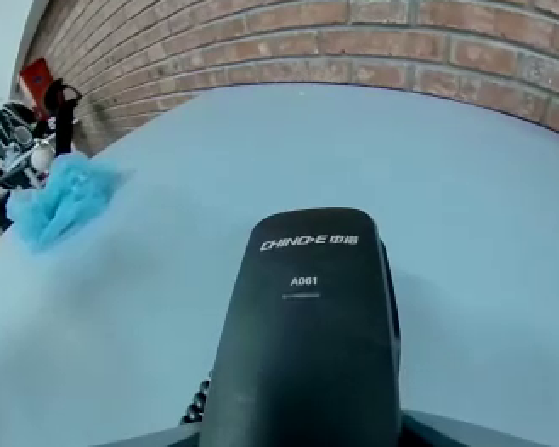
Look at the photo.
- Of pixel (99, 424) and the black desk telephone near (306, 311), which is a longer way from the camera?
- Pixel (99, 424) is deeper.
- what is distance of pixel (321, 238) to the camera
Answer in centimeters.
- The camera is 10.3 centimeters from pixel (321, 238).
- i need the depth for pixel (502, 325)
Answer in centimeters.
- 10.5 centimeters from the camera.
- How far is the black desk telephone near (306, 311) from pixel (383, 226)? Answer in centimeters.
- Just about 12.4 centimeters.
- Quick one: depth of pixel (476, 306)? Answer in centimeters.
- Estimated at 11.8 centimeters.
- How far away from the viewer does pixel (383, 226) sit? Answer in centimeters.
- Its depth is about 18.1 centimeters.
